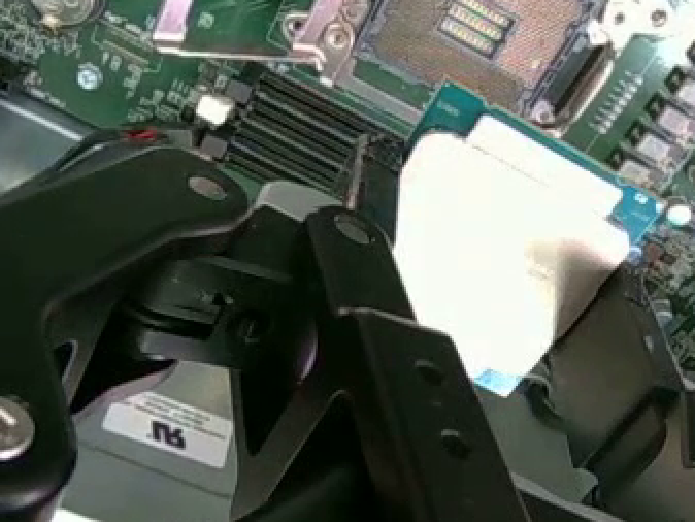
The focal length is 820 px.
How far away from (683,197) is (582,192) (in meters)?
0.142

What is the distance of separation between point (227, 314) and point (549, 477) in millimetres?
180

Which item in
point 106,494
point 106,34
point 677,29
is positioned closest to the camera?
point 106,494

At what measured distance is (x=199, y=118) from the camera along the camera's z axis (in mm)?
262

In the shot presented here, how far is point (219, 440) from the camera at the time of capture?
205mm

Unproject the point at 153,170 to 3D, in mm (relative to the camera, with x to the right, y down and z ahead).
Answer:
(-24, -11, 107)

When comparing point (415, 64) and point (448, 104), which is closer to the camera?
point (448, 104)

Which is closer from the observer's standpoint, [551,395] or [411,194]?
[411,194]

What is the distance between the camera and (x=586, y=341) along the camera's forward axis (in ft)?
0.485

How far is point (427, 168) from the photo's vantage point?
14.1 centimetres

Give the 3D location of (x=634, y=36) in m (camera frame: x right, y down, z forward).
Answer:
(0.088, -0.069, 0.245)

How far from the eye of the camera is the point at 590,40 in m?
0.244

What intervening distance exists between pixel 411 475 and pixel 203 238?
0.044 metres

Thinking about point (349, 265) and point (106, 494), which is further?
point (106, 494)

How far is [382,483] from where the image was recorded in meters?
0.074

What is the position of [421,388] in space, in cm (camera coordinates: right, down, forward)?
(0.8, 1.3, 8.4)

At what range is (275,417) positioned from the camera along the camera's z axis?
110mm

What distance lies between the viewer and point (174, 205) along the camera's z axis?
102 mm

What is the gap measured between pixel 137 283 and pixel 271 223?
24mm

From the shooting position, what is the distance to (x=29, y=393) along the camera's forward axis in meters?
0.070

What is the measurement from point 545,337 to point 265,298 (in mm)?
70

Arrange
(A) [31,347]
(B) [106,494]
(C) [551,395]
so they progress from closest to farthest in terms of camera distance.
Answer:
(A) [31,347]
(B) [106,494]
(C) [551,395]

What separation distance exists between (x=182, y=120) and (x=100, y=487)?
0.449 ft
